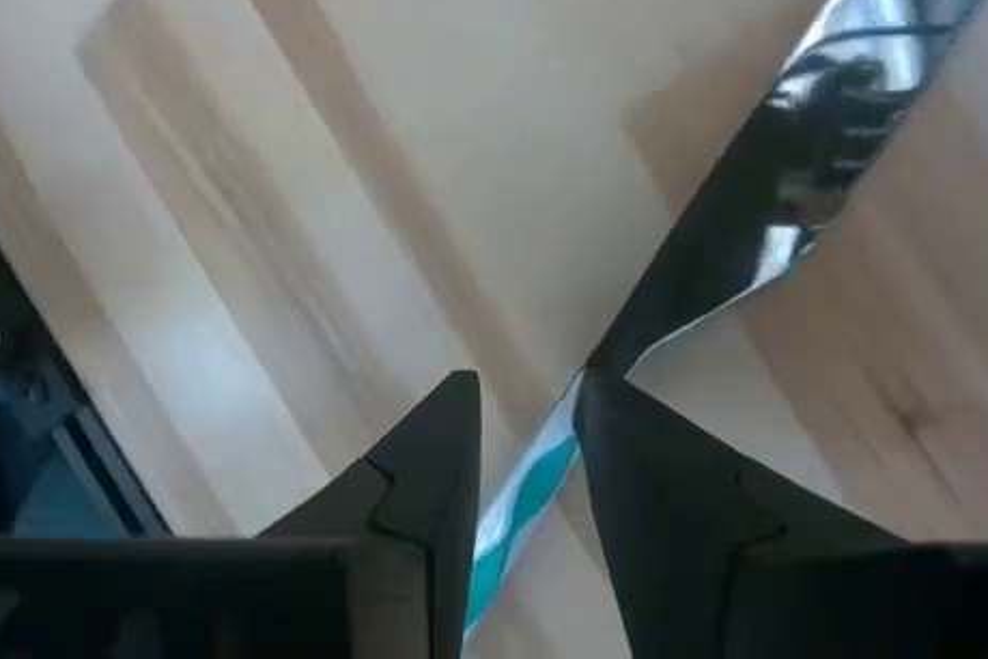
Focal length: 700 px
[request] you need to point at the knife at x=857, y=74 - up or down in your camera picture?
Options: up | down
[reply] up
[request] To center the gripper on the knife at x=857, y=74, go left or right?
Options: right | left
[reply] right
